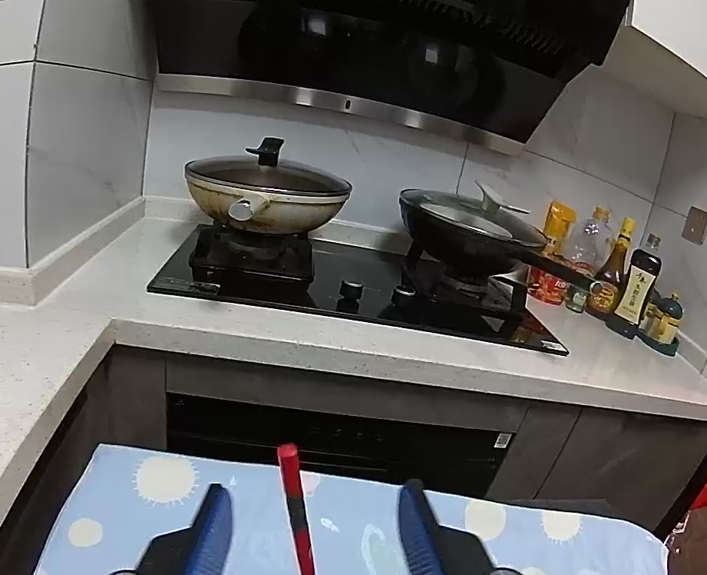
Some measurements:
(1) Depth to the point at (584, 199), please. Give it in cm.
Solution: 124.5cm
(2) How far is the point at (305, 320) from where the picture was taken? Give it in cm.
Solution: 71.8cm
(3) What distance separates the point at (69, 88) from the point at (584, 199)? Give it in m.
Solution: 1.272m
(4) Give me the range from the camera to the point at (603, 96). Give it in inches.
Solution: 45.1in
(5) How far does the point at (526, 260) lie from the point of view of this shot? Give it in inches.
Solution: 32.2in
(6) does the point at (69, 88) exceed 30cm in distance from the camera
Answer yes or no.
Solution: yes
